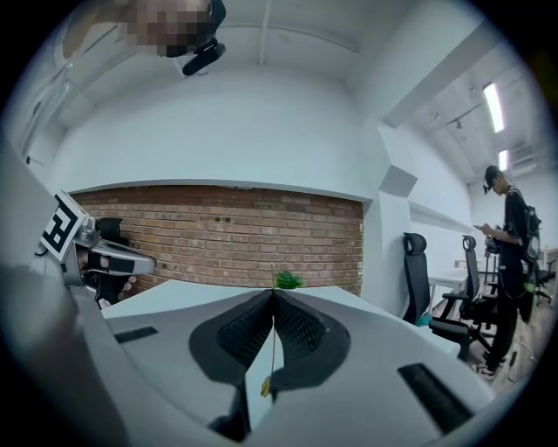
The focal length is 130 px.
Input: Estimate the distance that separates the brick wall seen at [218, 234] and the point at [212, 161].
Output: 18.5 inches.
Input: Which is the more faraway one, the point at [246, 299] or the brick wall seen at [218, 234]?
Output: The brick wall seen at [218, 234].
Input: Kindly provide the distance between the point at [211, 295] and the point at [220, 148].
Output: 35.2 inches.
Input: Is the point at [220, 148] at a shallower depth than the point at [211, 295]? Yes or no?
Output: No.
Input: Distance, the point at [351, 214] to the point at [370, 216]?
Output: 6.1 inches.
Input: How far apart, point to point, are the point at [246, 299] and the point at [247, 159]?
Output: 33.2 inches.
Input: the depth at the point at [370, 216]?
Output: 35.8 inches.
